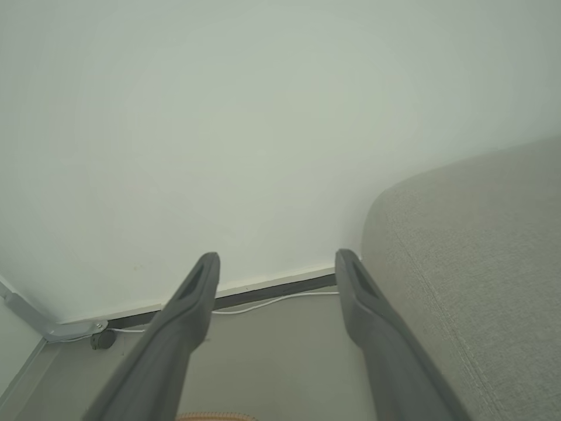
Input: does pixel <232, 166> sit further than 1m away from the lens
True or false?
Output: false
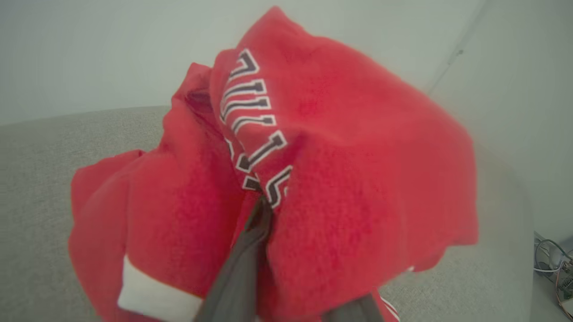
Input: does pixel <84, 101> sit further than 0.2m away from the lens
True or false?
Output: true
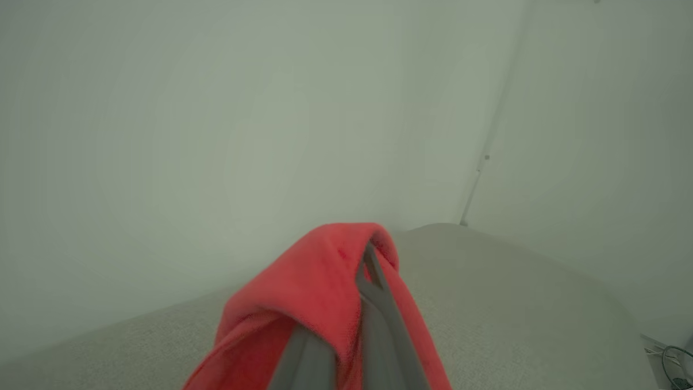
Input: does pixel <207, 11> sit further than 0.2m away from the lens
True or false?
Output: true
